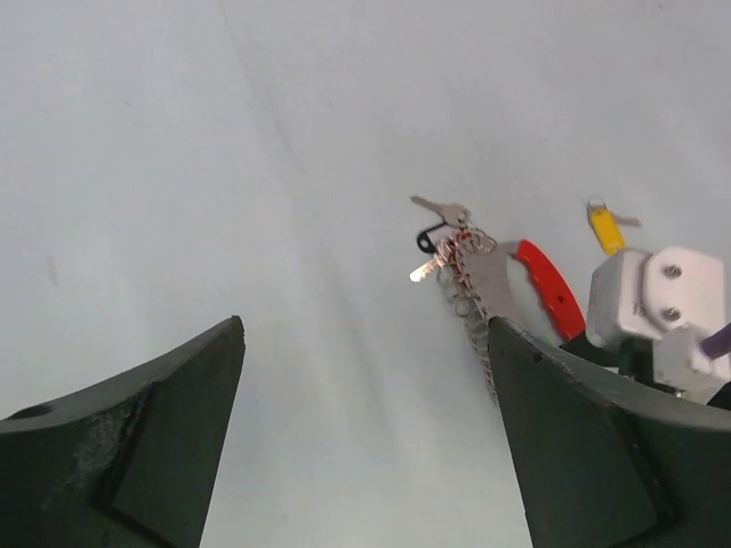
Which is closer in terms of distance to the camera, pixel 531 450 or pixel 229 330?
pixel 531 450

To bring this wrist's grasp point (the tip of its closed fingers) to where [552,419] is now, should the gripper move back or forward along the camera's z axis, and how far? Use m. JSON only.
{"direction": "back", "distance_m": 0.050}

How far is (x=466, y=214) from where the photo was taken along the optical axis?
0.392 metres

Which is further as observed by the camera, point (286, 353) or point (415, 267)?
point (415, 267)

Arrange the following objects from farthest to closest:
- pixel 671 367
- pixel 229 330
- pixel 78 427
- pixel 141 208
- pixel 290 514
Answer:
1. pixel 141 208
2. pixel 290 514
3. pixel 671 367
4. pixel 229 330
5. pixel 78 427

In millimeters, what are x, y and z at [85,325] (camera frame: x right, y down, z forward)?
(-202, 34, 314)

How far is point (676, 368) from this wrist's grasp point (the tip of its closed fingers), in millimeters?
121

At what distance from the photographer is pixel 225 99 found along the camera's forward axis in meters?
0.397

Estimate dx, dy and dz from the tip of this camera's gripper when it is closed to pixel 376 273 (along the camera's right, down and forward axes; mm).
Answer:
(7, -21, 212)

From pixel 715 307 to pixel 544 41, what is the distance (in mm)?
407

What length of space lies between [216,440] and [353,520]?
0.212 m

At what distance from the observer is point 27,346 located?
0.303 m

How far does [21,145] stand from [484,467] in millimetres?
437

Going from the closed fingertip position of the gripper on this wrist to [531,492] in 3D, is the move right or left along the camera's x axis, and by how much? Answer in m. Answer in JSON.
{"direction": "right", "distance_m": 0.043}

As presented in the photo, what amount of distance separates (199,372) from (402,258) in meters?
0.270

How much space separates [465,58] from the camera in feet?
1.493

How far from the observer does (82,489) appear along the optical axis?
6.7cm

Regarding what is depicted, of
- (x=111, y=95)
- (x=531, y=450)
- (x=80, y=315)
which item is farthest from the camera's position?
(x=111, y=95)

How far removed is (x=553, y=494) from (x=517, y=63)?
47.0 centimetres

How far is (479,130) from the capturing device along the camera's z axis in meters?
0.426

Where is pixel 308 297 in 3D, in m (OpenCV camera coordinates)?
(-0.047, 0.015, 0.346)

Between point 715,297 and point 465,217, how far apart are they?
0.743ft

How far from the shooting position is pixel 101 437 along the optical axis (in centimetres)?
7.1

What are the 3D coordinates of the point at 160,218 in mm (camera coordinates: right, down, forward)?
(-165, -46, 350)

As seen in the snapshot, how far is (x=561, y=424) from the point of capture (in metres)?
0.095

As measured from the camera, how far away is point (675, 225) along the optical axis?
1.384 feet
